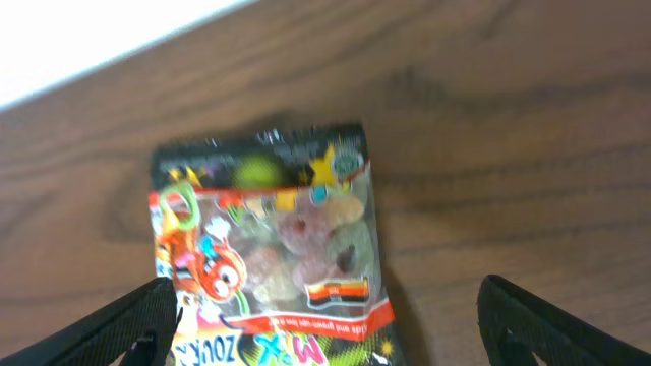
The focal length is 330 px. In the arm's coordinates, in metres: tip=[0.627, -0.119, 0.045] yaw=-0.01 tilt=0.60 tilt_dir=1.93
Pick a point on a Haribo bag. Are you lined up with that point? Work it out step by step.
Haribo bag: at (260, 198)
Where the gripper would land if lowered straight down: (342, 283)
Offset right in the image ≈ -0.035 m
Offset up in the image ≈ 0.033 m
Image right, in the arm's axes = (cos(yaw), sin(yaw)) = (cos(-0.01), sin(-0.01)) = (1.000, -0.010)
Image up, in the arm's axes = (-sin(yaw), cos(yaw)) = (0.010, 1.000)
Move = offset right × image right + offset up × image up = -0.035 × (1.000, -0.010) + 0.033 × (0.010, 1.000) = (-0.035, 0.033) m
New position = tip + move = (0.627, -0.119) + (-0.035, 0.033) = (0.592, -0.086) m
Distance to move = √((-0.035)² + 0.033²) = 0.048 m
Lined up (within 0.02 m)? 0.048 ≥ 0.02, so no
